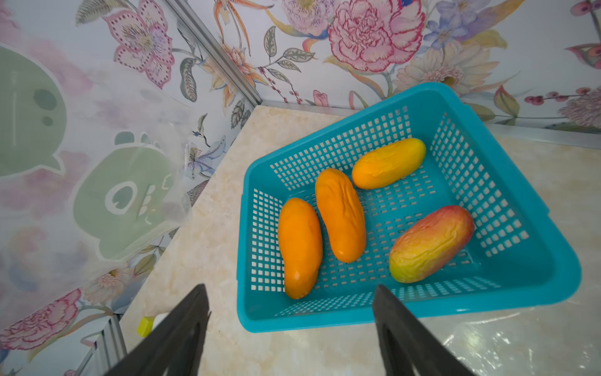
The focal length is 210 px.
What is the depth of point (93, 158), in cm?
47.6
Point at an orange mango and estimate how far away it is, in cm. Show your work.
Location: (299, 230)
Endpoints: (280, 250), (322, 245)
Size in the image = sqrt((322 - 280)**2 + (250 - 245)**2) = 42 px
Physical size ~ 7.1 cm
Depth = focal length * physical size / size in the image = 210 * 7.1 / 42 = 35.5 cm
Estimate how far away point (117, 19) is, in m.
0.445
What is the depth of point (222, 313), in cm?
42.5
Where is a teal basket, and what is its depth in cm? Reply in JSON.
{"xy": [516, 267], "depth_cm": 21.4}
